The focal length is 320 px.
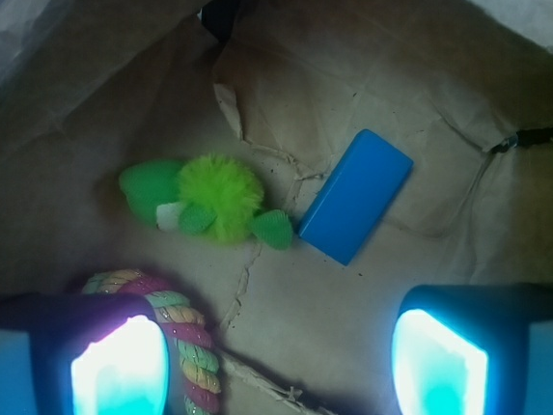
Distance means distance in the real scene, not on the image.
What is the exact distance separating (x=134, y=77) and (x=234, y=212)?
0.264 feet

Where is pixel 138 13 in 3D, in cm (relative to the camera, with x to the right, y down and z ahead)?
(-4.3, -6.0, 9.3)

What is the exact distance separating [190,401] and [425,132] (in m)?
0.181

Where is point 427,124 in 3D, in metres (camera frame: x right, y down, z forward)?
(0.081, -0.045, 0.170)

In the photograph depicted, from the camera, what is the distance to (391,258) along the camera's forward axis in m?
0.168

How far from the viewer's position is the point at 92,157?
0.142m

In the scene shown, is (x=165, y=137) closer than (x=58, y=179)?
No

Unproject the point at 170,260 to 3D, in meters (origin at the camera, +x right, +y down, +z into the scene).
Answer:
(-0.056, 0.028, 0.168)

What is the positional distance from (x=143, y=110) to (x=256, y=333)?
128 mm

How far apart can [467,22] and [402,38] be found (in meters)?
0.035

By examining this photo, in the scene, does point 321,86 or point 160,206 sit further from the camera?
point 321,86

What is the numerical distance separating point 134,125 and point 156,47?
0.039m

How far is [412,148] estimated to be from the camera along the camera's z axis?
17.0cm

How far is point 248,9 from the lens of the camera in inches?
5.99

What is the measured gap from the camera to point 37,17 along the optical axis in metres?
0.061

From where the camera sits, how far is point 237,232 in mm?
138

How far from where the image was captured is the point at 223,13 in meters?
0.154

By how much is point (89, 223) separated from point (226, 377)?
0.105 m

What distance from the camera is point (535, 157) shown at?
0.451ft

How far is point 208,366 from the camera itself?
14.8cm
